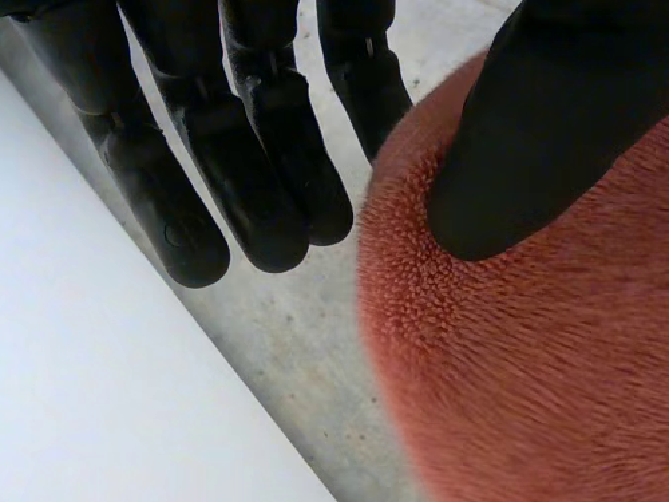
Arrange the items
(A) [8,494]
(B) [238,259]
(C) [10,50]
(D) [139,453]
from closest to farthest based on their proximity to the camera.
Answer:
1. (A) [8,494]
2. (D) [139,453]
3. (B) [238,259]
4. (C) [10,50]

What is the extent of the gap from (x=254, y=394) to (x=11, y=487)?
36.1 cm

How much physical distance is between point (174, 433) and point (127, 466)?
0.258 feet

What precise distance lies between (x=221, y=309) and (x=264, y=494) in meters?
0.283

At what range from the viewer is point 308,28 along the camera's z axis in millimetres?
766

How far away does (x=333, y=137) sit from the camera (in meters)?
0.703

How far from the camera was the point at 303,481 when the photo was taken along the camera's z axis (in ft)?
1.818

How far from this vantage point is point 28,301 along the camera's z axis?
1.552 feet

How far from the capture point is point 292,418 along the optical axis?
24.66 inches

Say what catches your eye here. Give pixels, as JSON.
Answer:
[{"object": "towel", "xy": [574, 406]}]

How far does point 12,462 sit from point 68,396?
8.7cm

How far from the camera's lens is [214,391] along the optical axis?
1.899 feet

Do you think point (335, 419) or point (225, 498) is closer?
point (225, 498)

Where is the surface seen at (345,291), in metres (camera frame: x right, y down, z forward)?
(0.014, 0.050, 0.642)

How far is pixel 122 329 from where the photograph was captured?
1.795 feet

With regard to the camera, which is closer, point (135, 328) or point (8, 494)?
point (8, 494)

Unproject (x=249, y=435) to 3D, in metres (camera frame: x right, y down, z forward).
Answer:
(-0.091, 0.198, 0.553)

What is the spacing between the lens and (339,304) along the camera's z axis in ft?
2.098
